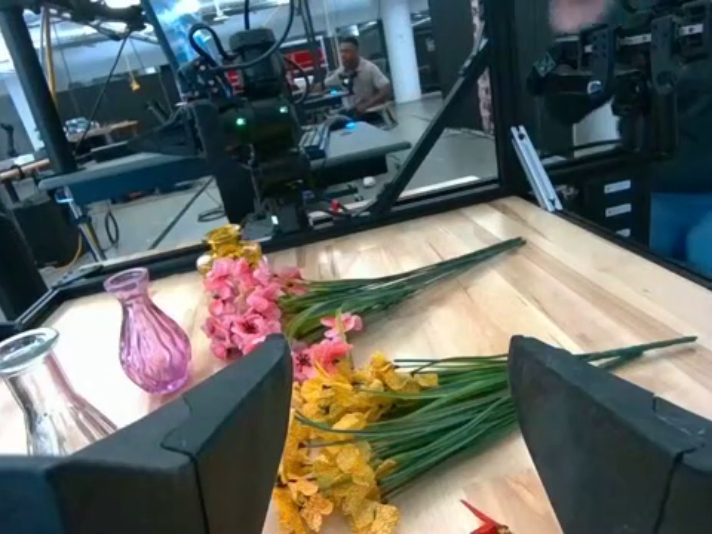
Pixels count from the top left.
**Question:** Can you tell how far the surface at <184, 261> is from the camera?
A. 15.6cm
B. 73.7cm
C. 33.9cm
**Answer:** B.

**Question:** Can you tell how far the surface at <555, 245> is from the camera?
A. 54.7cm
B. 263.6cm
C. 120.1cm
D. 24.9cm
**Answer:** A.

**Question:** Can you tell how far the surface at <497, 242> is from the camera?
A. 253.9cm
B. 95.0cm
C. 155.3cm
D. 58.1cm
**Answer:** D.

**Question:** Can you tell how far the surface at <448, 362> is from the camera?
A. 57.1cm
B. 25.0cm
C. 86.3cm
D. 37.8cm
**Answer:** D.

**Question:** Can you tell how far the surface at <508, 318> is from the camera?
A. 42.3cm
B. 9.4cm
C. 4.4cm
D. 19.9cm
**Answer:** A.

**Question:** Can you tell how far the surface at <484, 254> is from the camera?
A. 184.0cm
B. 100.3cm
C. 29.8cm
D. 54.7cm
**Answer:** D.

